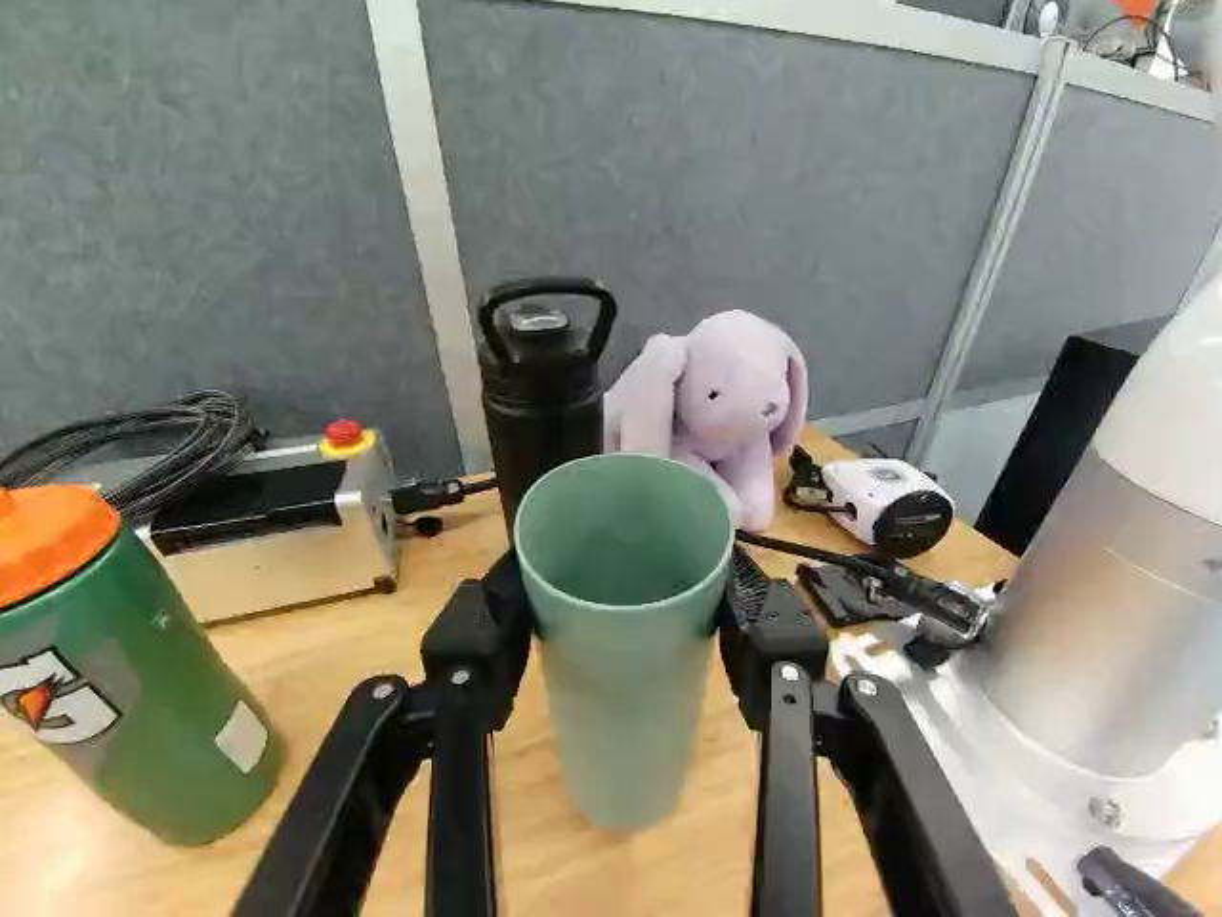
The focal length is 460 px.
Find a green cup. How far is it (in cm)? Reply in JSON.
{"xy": [621, 535], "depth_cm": 19.2}
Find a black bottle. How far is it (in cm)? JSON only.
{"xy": [537, 362], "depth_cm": 22.4}
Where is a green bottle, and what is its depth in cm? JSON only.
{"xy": [117, 679], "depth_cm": 18.5}
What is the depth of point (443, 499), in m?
0.439
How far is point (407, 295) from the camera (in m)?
0.478
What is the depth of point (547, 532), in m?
0.174
